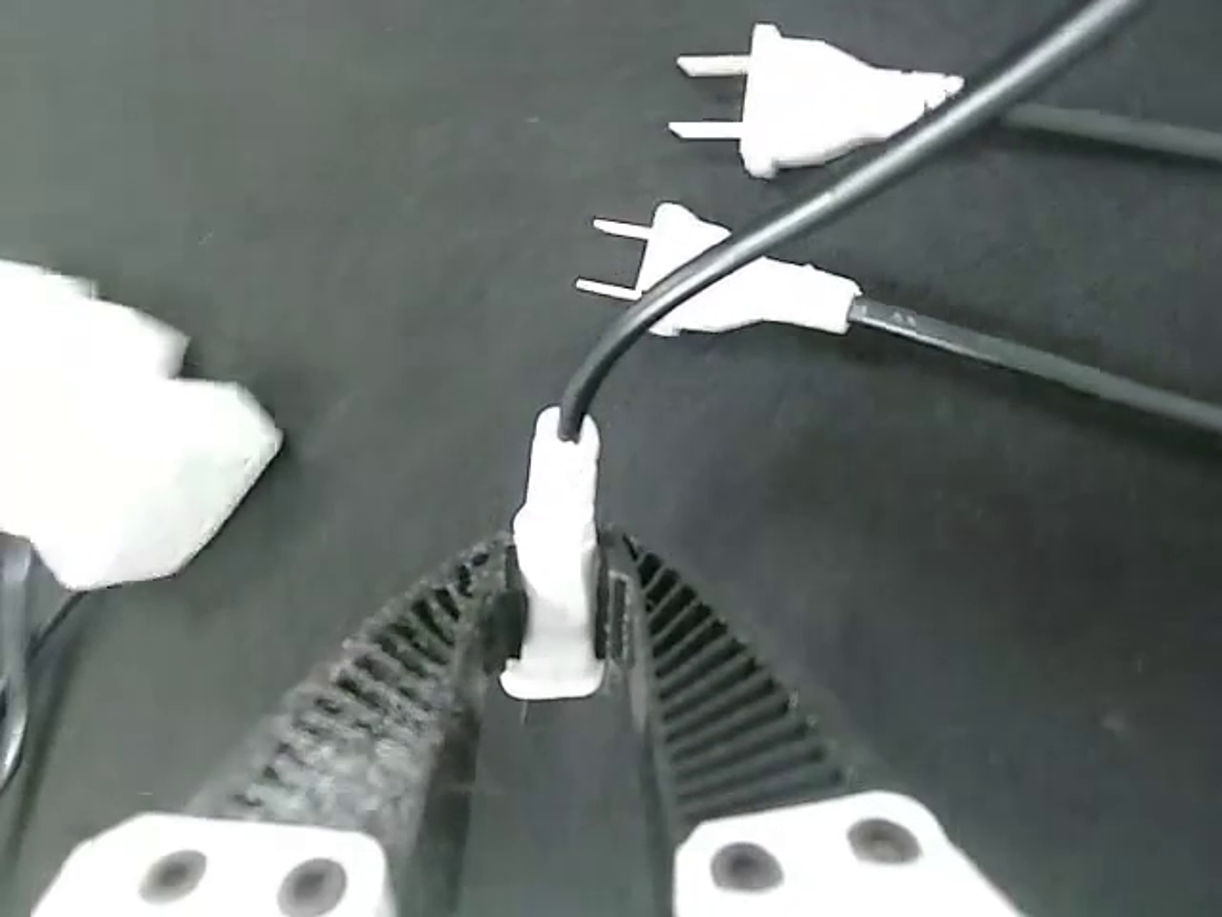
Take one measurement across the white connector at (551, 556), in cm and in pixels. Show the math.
True size ≈ 4.4 cm
Opposite edges: (551, 407), (551, 698)
Size in pixels = 698 - 407 = 291 px
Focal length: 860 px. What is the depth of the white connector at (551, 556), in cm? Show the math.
Depth = focal length · true size / size in pixels = 860 · 4.4 / 291 = 13.0 cm
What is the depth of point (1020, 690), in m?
0.15
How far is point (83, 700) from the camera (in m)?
0.22
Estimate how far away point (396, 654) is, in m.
0.10
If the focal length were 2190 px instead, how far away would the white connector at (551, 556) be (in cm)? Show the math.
Depth = focal length · true size / size in pixels = 2190 · 4.4 / 291 = 33.1 cm
